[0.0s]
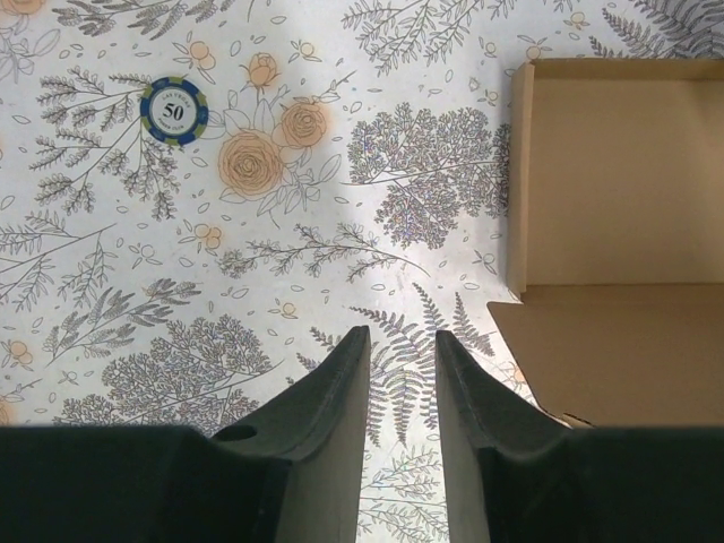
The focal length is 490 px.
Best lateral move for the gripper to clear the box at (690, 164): left.
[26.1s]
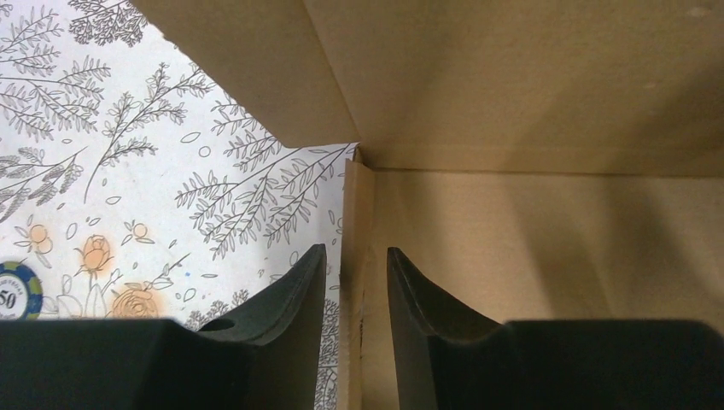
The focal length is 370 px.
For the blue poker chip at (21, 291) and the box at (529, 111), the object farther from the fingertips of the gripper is the blue poker chip.
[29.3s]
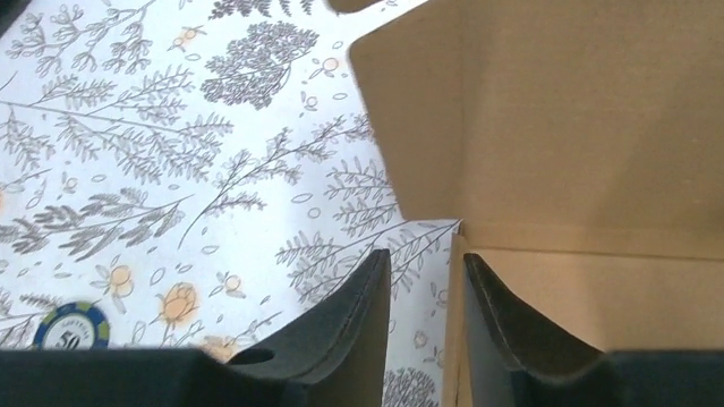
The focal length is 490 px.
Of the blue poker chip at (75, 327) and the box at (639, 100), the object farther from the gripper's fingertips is the blue poker chip.
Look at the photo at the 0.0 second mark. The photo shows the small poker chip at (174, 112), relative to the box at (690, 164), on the left.
